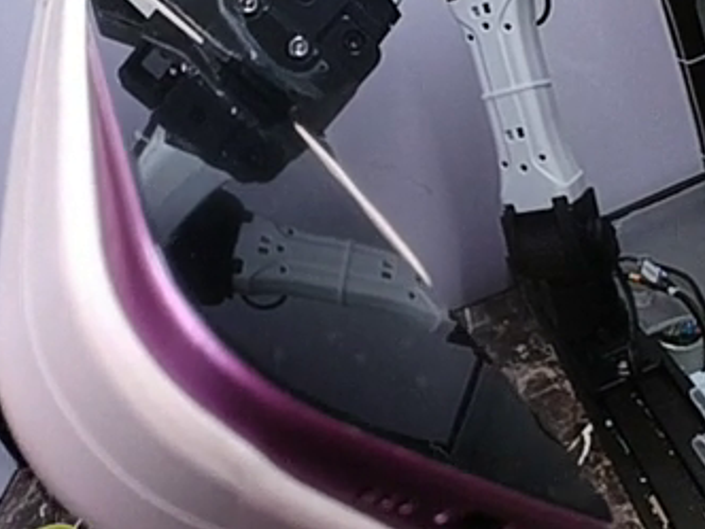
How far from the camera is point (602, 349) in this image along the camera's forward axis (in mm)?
611

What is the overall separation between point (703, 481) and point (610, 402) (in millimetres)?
127

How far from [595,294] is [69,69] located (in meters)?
0.577

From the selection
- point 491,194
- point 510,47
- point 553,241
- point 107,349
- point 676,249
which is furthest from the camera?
point 491,194

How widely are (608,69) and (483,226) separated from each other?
0.235 m

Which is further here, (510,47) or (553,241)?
(553,241)

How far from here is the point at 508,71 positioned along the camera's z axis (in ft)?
1.802

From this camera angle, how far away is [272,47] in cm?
21.7

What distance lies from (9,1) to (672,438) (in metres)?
0.807

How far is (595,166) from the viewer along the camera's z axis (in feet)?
2.721

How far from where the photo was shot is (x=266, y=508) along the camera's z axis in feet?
0.207

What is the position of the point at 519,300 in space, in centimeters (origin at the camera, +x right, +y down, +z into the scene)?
(17.9, 4.0, 77.3)

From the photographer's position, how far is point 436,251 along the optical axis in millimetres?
850

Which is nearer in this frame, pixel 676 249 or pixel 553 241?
pixel 553 241

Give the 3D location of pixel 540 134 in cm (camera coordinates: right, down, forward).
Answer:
(14.8, -10.2, 55.6)

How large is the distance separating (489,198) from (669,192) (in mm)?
230

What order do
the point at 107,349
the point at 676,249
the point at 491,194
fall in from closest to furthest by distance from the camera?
1. the point at 107,349
2. the point at 676,249
3. the point at 491,194

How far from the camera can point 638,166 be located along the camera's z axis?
32.47 inches

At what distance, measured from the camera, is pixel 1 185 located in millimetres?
833

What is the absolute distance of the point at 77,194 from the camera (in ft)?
0.217

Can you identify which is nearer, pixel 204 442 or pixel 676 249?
pixel 204 442

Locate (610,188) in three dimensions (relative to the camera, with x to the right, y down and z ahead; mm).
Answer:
(311, -91, 839)

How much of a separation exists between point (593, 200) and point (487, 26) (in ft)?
0.562
